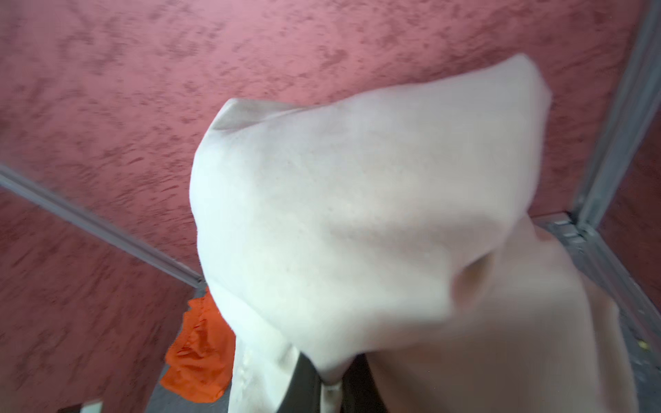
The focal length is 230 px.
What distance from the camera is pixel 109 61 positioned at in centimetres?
35.7

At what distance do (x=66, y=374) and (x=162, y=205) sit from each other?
0.478 meters

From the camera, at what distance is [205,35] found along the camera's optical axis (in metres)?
0.321

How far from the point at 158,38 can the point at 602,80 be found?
622mm

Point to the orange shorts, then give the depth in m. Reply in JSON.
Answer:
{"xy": [200, 353], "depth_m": 0.670}

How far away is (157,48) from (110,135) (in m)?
0.238

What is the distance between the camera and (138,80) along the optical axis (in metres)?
0.375

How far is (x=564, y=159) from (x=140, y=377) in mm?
1220

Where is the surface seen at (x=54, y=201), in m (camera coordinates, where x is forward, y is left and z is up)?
(0.632, 0.741, -0.004)

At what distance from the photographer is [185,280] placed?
91.4 centimetres

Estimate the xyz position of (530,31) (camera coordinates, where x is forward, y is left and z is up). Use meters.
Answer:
(0.290, -0.253, 0.197)

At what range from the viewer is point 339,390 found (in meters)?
0.063

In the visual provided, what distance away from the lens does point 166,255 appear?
2.794 feet

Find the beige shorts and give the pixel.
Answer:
(357, 214)

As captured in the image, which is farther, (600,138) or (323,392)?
(600,138)

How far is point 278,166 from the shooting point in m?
0.083

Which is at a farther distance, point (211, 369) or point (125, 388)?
point (125, 388)

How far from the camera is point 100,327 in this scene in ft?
2.228

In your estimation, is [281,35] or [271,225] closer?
[271,225]
